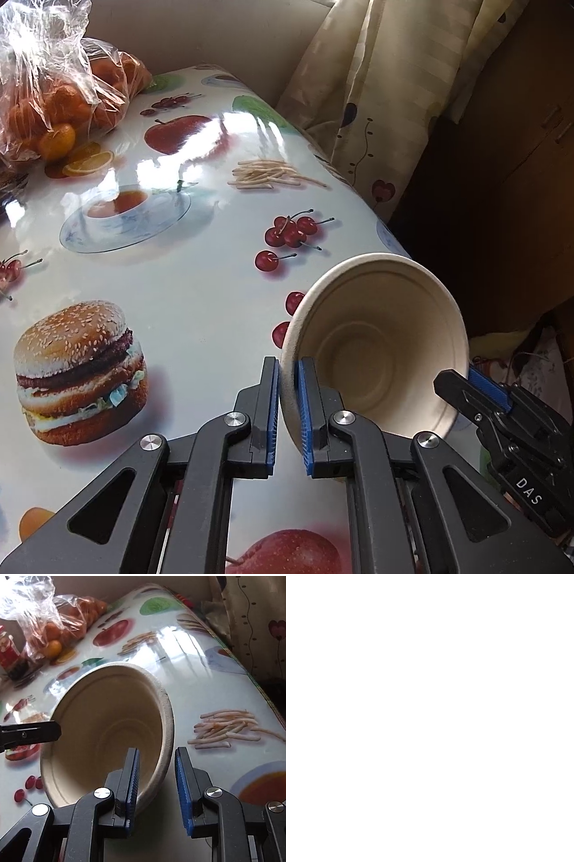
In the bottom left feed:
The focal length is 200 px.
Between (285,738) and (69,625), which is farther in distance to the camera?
(69,625)

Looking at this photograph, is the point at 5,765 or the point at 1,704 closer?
the point at 5,765

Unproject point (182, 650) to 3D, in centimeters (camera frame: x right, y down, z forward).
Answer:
(4.9, -8.5, 24.1)

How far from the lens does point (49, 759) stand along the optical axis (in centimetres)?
16.3

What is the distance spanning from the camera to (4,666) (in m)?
0.403

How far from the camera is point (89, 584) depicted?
50.0 cm

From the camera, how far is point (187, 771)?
0.319 feet

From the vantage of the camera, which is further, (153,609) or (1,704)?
(1,704)

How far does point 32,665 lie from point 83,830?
0.495m

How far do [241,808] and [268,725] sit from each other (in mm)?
108

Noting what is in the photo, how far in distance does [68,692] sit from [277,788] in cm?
19.3

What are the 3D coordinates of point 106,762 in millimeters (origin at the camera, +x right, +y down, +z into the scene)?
(-34, 40, 186)

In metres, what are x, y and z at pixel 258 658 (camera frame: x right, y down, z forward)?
(0.237, -0.122, 0.358)

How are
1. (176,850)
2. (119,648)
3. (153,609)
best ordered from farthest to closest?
(153,609), (119,648), (176,850)

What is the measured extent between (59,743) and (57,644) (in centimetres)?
30.0

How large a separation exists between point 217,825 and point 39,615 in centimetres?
49.8

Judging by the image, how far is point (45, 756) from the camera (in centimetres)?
16.3

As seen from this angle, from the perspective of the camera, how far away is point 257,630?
328 millimetres

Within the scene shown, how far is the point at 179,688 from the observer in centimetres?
20.8

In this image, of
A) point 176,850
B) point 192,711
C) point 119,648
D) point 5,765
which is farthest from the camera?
point 119,648

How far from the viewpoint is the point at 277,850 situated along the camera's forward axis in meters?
0.045

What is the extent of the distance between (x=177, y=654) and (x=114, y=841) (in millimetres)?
214

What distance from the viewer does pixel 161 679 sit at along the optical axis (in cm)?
22.8
